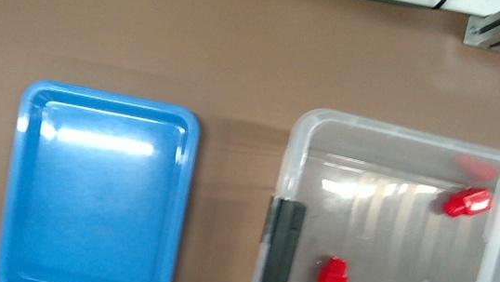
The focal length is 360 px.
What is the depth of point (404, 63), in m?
0.53
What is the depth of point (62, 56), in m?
0.54
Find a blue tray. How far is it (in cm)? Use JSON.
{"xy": [96, 201], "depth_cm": 55.7}
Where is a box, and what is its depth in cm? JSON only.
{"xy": [296, 154], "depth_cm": 38.3}
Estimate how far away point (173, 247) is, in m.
0.53
